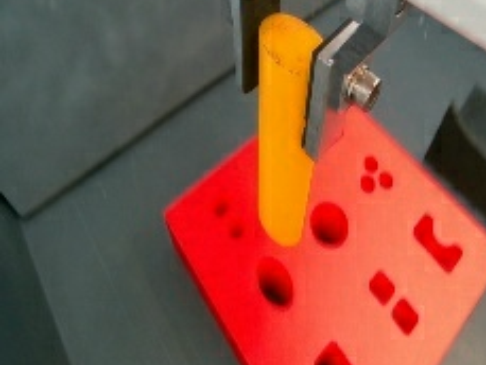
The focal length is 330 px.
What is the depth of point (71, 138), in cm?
37.8
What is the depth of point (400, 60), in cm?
50.1
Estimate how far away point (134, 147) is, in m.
0.41
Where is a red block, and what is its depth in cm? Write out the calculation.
Pixel: (342, 332)
Edge pixels: (243, 360), (429, 174)
Span in pixels = √((429 - 243)² + (360 - 174)²) = 263 px
Physical span ≈ 23.1 cm
Depth = focal length · physical span / span in pixels = 330 · 23.1 / 263 = 29.0 cm
